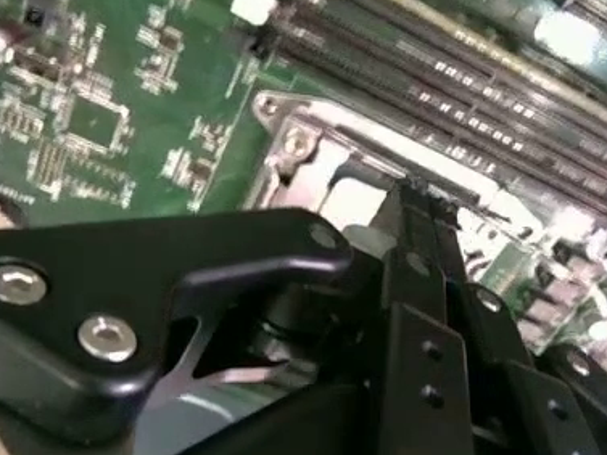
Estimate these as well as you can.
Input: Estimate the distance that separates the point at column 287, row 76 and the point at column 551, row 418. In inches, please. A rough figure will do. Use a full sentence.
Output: distance from the point at column 287, row 76 to the point at column 551, row 418 is roughly 5 inches
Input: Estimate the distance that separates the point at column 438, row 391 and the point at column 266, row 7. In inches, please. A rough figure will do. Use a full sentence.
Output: distance from the point at column 438, row 391 to the point at column 266, row 7 is roughly 5 inches
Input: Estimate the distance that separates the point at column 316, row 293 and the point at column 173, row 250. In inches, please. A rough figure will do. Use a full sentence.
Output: distance from the point at column 316, row 293 to the point at column 173, row 250 is roughly 1 inch
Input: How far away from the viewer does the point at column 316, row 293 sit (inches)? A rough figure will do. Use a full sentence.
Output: The point at column 316, row 293 is at a depth of 4 inches.
